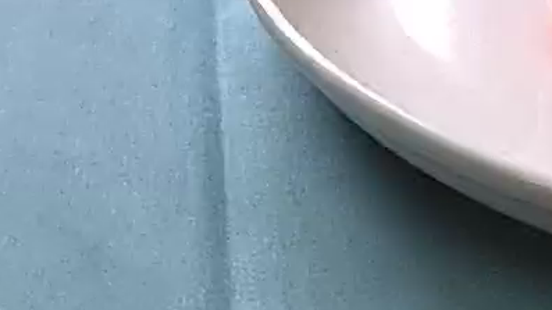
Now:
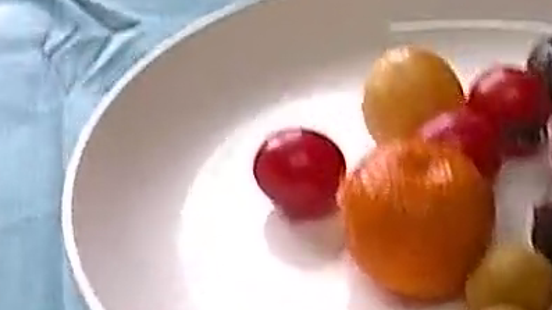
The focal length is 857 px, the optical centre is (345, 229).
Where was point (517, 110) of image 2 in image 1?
out of view
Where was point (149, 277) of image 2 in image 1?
[330, 27]
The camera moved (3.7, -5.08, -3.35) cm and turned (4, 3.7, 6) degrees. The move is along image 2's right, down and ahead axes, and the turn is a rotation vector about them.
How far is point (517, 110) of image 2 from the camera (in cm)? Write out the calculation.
In image 1: out of view, so can't triangulate
Depth by eye ≈ 29.3 cm
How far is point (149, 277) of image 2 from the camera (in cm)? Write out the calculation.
In image 1: (330, 27)
Lens distortion: small
Corrected for the turn = (330, 27) rotated by (-4, -3.7, -6) degrees = (257, 94)
Parallax in y = 94 - 277 = -183 px
Pixels from centre = 94 - 229 = -135 px
Depth = (focal length * move down - pixels from centre * move ahead) / parallax = (857 * (-5.08) - (-135) * (-3.35)) / (-183) = (-4353.56 - 452.25) / (-183) = -4805.81 / (-183) = 26.3 cm
